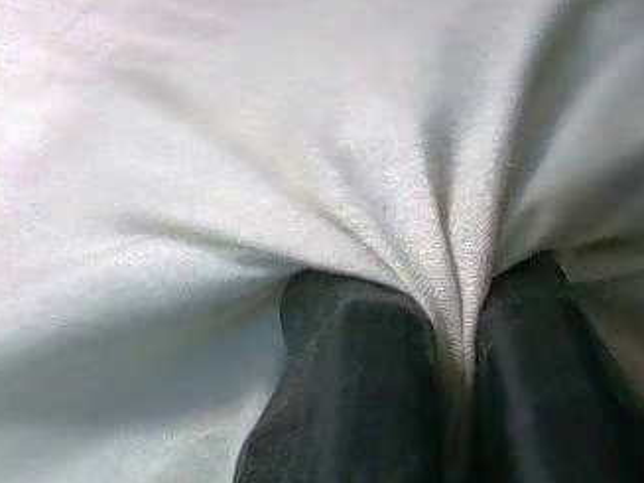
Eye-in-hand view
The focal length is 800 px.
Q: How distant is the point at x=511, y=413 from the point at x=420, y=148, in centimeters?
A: about 4.2 centimetres
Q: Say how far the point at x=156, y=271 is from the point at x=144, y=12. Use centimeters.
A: about 92.0 centimetres
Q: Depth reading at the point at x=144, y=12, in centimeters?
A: about 96.8 centimetres
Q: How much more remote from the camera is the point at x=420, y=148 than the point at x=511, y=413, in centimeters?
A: about 3.3 centimetres
